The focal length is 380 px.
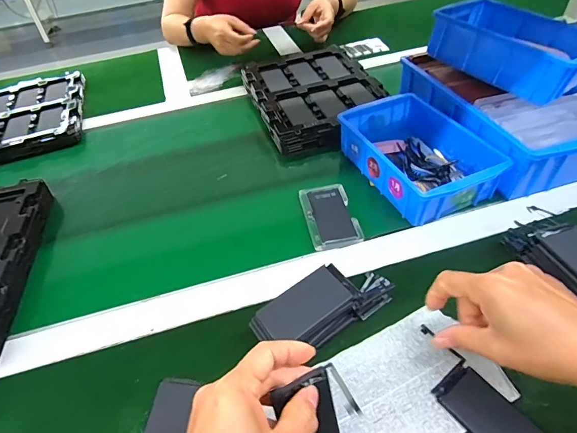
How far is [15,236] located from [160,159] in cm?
22.9

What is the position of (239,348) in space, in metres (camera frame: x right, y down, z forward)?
(-0.051, 0.129, 0.388)

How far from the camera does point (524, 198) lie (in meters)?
0.515

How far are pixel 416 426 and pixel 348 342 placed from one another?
0.085 meters

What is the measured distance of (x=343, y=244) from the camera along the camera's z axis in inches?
18.31

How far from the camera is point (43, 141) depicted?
2.037 feet

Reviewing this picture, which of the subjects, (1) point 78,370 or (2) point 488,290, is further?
(1) point 78,370

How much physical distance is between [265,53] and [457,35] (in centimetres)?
45.4

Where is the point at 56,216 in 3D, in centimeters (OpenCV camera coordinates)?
(-35.3, -0.1, 55.1)

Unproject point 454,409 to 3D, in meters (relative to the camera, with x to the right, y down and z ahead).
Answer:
(0.136, 0.159, 0.342)

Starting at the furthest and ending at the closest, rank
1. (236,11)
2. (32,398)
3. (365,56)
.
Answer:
(236,11), (365,56), (32,398)

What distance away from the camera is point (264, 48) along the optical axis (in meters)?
0.874

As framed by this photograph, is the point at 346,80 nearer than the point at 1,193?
No

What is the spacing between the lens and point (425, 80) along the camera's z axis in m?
0.578

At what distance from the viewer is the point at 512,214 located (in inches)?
20.18

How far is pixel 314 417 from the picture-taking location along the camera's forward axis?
0.845 feet

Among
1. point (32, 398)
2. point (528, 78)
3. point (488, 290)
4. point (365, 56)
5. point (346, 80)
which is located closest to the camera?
point (488, 290)

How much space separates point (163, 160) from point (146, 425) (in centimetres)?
38.2

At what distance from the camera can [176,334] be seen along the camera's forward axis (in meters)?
0.393

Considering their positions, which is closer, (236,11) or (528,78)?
(528,78)

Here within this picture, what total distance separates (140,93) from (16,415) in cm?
60.5

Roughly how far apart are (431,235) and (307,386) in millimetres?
380

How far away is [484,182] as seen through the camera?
0.473 metres
